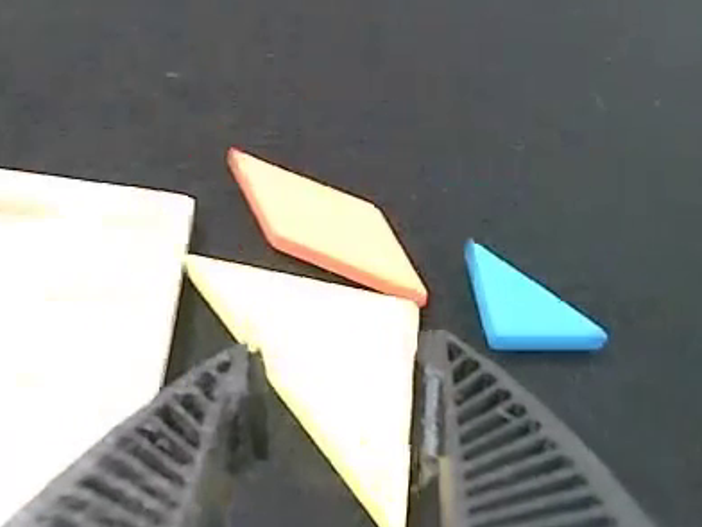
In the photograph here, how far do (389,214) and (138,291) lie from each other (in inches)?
3.28

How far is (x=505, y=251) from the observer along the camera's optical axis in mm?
261

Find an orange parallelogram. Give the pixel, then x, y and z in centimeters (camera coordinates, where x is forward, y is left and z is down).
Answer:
(323,244), at (24.3, 0.8, -0.6)

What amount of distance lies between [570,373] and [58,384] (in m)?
0.143

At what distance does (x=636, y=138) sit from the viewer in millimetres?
300

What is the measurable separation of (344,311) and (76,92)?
0.118 m

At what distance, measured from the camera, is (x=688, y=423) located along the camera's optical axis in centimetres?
24.0

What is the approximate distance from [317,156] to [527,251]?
75 millimetres

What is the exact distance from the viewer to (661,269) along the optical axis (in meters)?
0.269

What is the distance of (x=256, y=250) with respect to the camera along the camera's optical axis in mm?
244

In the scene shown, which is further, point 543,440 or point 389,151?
point 389,151

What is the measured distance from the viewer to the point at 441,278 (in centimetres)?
25.1

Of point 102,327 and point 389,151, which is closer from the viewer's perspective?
point 102,327

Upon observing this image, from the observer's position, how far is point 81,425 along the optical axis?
203 millimetres

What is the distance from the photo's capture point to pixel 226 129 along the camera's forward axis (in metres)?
0.267

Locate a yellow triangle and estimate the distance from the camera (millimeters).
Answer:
(332, 361), 224 millimeters

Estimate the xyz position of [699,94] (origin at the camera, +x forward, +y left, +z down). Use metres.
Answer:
(0.321, -0.136, -0.066)

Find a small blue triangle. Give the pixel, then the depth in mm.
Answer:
(529, 307), 242 mm

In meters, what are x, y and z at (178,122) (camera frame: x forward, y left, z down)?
(0.265, 0.057, -0.046)

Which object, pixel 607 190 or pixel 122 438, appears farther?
pixel 607 190
